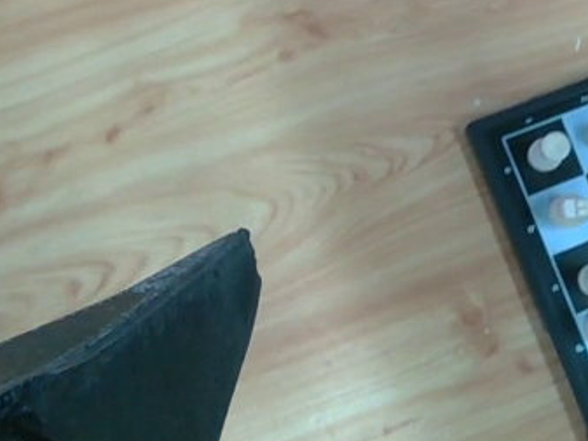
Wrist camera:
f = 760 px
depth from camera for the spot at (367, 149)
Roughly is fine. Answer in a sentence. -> It's 39 centimetres away.
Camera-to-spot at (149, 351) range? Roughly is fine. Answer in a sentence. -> I'd estimate 11 centimetres.
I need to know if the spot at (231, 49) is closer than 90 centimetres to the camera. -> Yes
